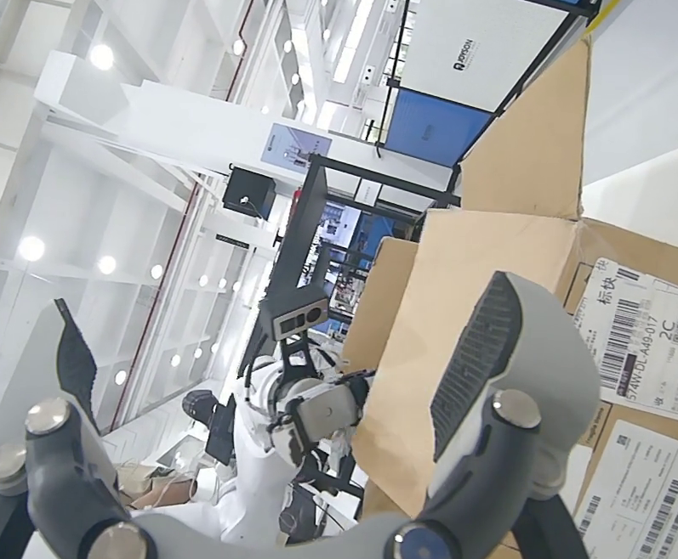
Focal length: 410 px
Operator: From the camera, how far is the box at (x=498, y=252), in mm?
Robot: 326mm
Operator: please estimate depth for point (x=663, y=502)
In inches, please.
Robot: 10.5in
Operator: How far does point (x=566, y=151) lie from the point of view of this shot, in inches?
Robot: 11.2in
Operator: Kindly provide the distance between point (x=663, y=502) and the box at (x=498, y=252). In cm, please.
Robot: 18.3cm
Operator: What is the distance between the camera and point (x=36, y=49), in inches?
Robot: 120.9in
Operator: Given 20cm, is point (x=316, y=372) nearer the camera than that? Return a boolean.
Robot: false
